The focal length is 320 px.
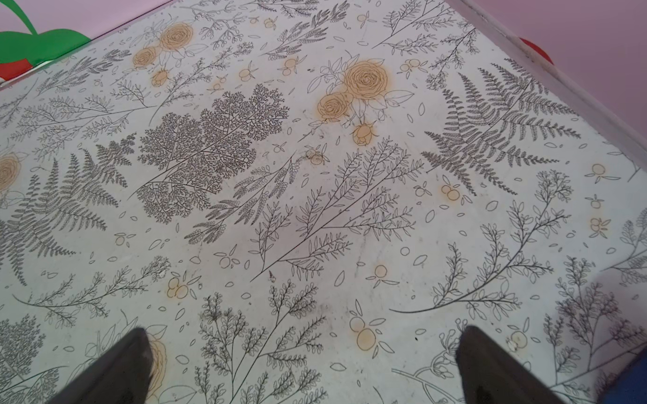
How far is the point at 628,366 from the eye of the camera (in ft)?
0.676

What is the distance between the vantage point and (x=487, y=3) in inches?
13.71

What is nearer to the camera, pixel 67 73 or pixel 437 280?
pixel 437 280

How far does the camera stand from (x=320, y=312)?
229 millimetres

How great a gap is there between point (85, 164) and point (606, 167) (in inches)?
17.15

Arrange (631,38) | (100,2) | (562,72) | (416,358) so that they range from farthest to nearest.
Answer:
(100,2), (562,72), (631,38), (416,358)

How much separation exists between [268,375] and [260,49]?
274mm

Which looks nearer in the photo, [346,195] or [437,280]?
[437,280]

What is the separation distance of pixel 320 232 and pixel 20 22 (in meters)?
0.406

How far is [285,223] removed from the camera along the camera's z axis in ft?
0.824

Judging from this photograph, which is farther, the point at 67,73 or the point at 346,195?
the point at 67,73

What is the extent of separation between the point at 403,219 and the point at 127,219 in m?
0.227

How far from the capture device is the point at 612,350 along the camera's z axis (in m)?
0.210

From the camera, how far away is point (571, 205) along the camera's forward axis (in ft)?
0.783

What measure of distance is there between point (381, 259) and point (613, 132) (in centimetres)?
24.7

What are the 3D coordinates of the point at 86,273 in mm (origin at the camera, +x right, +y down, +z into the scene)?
(-191, 53, 251)

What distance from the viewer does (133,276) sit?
0.247 m

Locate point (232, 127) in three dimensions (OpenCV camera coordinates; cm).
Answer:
(-8.5, -6.5, 28.4)

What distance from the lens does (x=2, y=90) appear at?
12.90 inches

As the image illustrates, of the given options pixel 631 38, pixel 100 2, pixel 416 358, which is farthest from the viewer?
pixel 100 2

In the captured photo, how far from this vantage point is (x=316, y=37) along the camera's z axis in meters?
0.313

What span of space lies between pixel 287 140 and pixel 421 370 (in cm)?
18.6

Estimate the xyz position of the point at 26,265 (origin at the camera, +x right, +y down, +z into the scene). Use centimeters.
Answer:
(-24.9, 4.9, 25.7)
